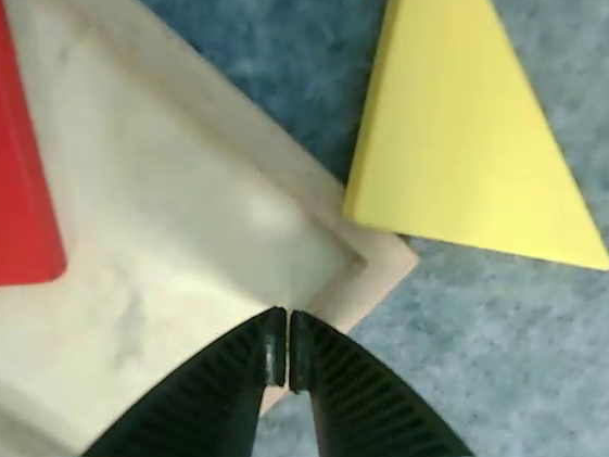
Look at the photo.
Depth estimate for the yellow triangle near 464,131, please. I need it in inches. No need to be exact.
About 4 in.
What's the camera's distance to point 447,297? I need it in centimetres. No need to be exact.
13 cm.
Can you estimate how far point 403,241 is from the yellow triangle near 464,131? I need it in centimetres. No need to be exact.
I get 3 cm.
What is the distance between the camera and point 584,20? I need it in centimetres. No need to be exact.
It's roughly 11 cm from the lens.
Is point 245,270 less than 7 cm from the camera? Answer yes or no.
no
